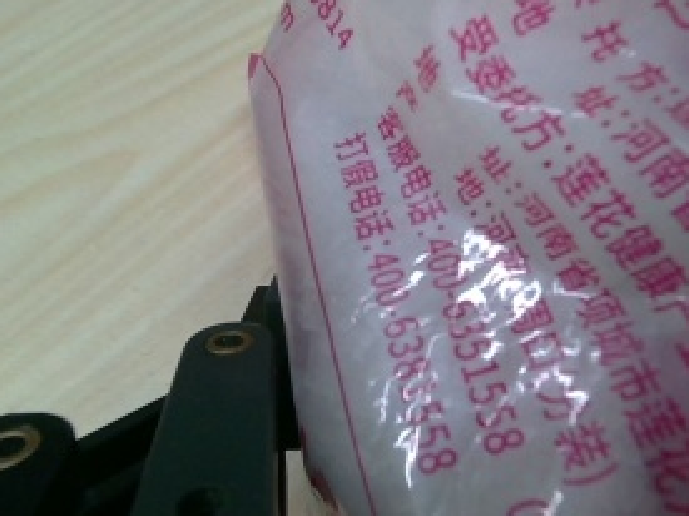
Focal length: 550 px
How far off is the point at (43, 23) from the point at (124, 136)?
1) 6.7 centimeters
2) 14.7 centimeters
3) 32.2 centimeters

1

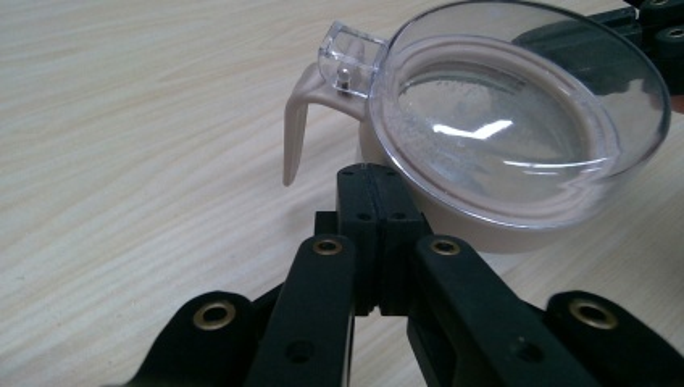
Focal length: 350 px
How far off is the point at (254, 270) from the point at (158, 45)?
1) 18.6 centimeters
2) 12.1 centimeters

1

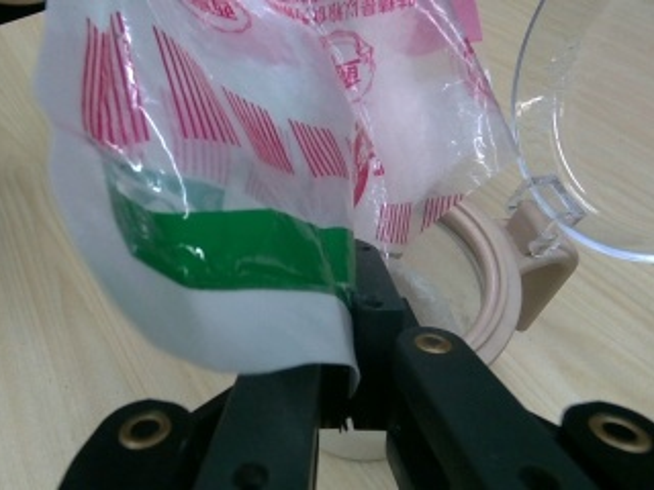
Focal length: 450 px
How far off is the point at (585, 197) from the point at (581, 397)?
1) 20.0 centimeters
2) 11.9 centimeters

2

